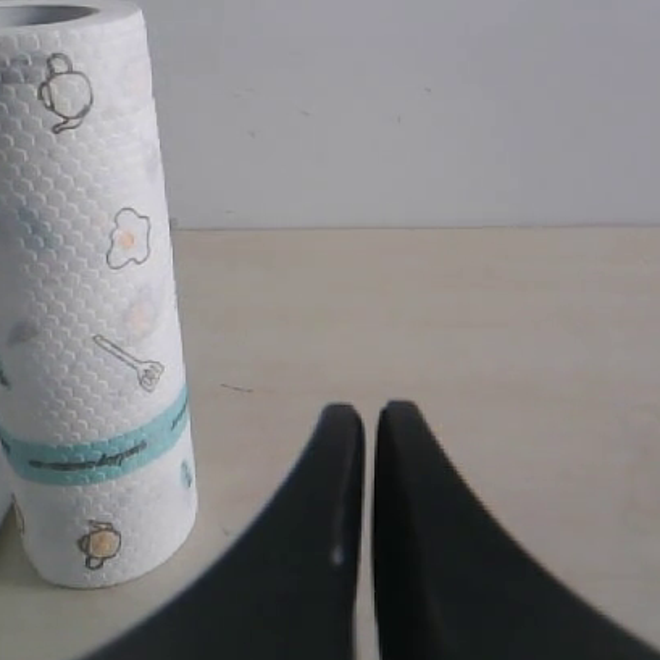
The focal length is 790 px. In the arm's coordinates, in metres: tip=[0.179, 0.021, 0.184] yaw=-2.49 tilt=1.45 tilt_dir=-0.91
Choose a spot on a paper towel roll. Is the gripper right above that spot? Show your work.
Paper towel roll: pixel (36, 87)
Spot straight below the gripper: below the picture
Gap right in the picture ≈ -0.114 m
Gap up in the picture ≈ 0.175 m
Picture right, in the arm's axes = (cos(yaw), sin(yaw)) = (cos(-2.49), sin(-2.49)) = (-0.795, -0.606)
Picture up, in the arm's axes = (-sin(yaw), cos(yaw)) = (0.606, -0.795)
Move = gap right × picture right + gap up × picture up = -0.114 × (-0.795, -0.606) + 0.175 × (0.606, -0.795) = (0.197, -0.070) m
Target = tip + move = (0.179, 0.021) + (0.197, -0.070) = (0.376, -0.049) m
Distance to move = √(0.197² + (-0.070)²) = 0.209 m
Lined up (within 0.02 m)? 0.209 ≥ 0.02, so no
